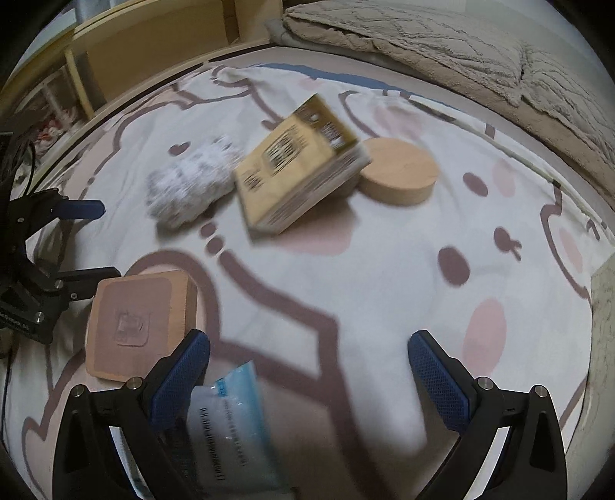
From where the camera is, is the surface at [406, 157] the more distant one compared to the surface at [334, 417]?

yes

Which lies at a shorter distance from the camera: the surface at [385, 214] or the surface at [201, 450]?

It looks like the surface at [201, 450] is nearer.

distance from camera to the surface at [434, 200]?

Somewhere near 14.4cm.

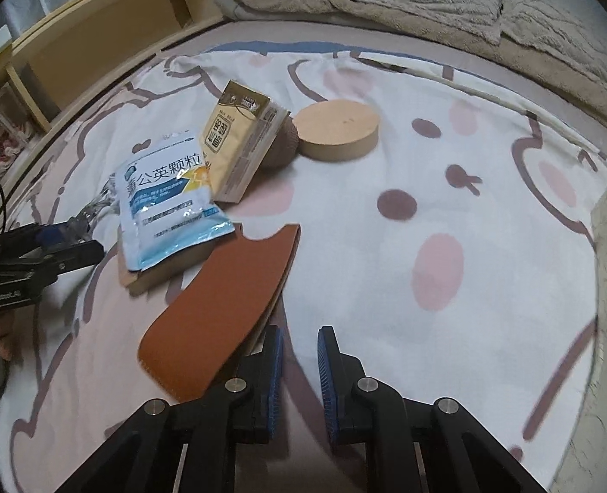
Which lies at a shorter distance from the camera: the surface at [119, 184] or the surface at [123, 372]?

It looks like the surface at [123, 372] is nearer.

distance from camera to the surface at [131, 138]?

Somewhere near 25.1cm.

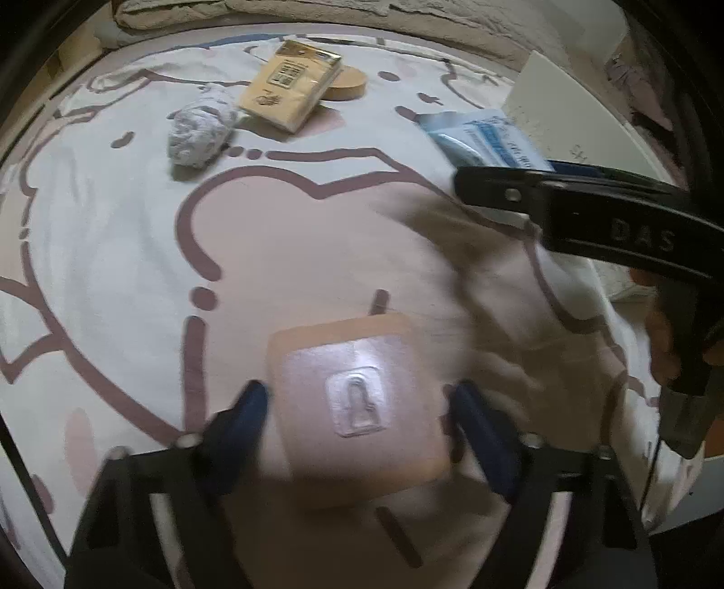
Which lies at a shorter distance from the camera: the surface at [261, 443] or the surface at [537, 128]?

It looks like the surface at [261, 443] is nearer.

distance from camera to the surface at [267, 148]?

Somewhere near 16.3cm.

